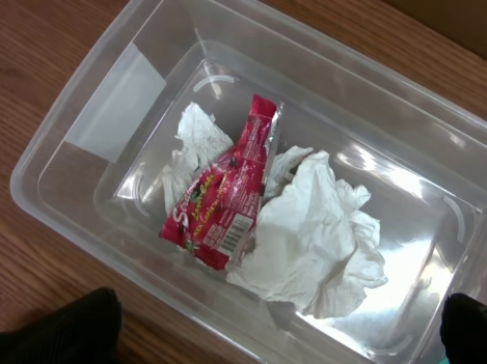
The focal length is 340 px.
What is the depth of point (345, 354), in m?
0.281
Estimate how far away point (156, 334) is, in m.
0.284
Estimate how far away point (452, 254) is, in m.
0.294
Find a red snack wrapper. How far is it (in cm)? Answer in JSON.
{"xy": [224, 192], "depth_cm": 26.7}
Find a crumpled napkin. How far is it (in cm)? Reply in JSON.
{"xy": [313, 239], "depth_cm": 26.5}
